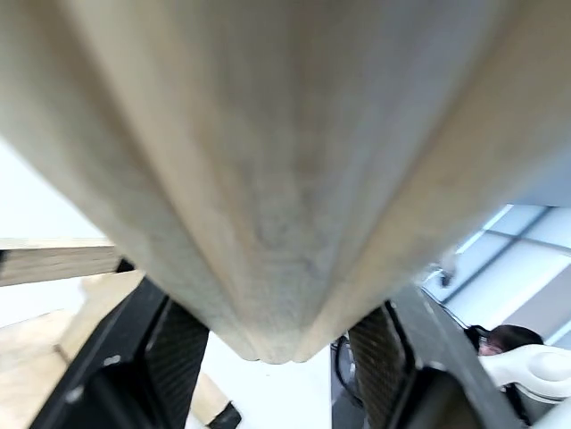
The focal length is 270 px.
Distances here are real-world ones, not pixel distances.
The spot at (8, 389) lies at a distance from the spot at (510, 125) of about 0.29 meters.
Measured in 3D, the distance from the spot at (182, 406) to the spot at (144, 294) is 0.03 meters.
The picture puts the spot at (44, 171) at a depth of 0.04 meters.
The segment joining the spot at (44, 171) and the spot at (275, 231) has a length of 0.04 meters.
